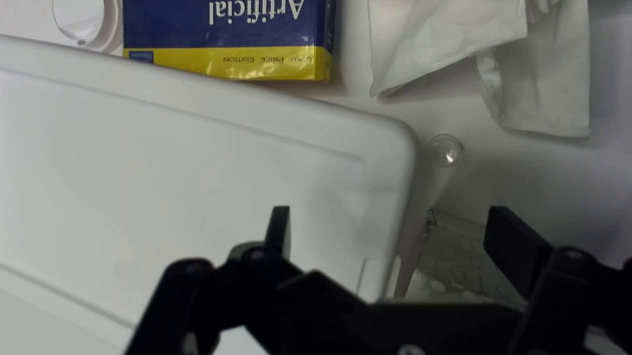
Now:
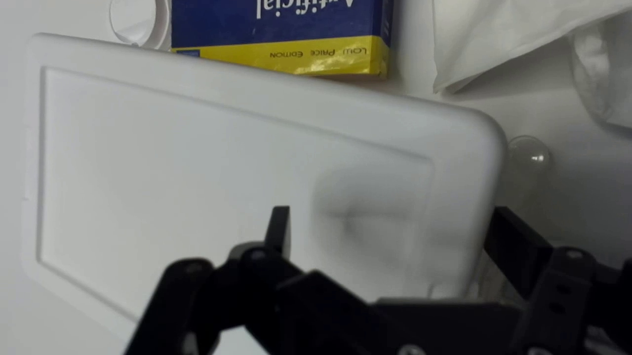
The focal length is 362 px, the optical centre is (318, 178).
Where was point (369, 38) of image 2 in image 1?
[314, 48]
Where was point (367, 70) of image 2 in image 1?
[312, 76]
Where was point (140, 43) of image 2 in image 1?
[88, 40]
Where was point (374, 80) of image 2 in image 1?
[318, 84]
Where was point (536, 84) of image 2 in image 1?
[453, 90]
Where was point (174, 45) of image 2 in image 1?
[126, 45]
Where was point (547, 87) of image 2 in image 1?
[460, 93]
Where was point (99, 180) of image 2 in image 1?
[57, 179]
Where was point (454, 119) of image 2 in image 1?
[379, 127]
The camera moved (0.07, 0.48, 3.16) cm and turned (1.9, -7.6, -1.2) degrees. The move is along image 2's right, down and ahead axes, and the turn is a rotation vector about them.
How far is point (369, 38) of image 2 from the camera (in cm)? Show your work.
Same point in image 1: (314, 48)
Lens distortion: small
Without the rotation = (314, 48) rotated by (-1.9, 7.6, 1.2) degrees = (365, 61)
Parallax in y = 61 − 38 = 23 px
Pixels from centre = 61 − 178 = -117 px
Depth = (focal length × move down − pixels from centre × move ahead) / parallax = (362 × 0.48 − (-117) × 3.16) / 23 = (173.76 − (-369.72)) / 23 = 543.48 / 23 = 23.6 cm
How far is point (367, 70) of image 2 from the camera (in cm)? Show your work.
Same point in image 1: (312, 76)
Lens distortion: small
Without the rotation = (312, 76) rotated by (-1.9, 7.6, 1.2) degrees = (362, 89)
Parallax in y = 89 − 70 = 19 px
Pixels from centre = 89 − 178 = -89 px
Depth = (focal length × move down − pixels from centre × move ahead) / parallax = (362 × 0.48 − (-89) × 3.16) / 19 = (173.76 − (-281.24)) / 19 = 455 / 19 = 23.9 cm
